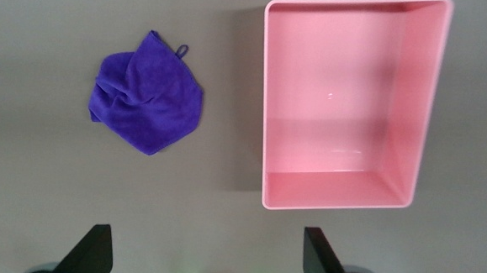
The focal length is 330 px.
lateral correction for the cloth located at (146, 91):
left
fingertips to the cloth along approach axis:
38.8 cm
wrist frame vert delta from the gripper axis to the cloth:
5.3 cm up
